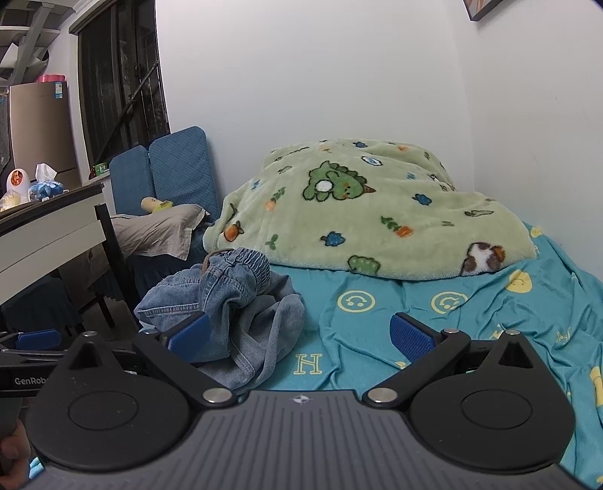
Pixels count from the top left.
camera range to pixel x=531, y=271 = 419mm
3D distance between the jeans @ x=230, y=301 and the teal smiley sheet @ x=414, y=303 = 335mm
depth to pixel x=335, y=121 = 1128mm
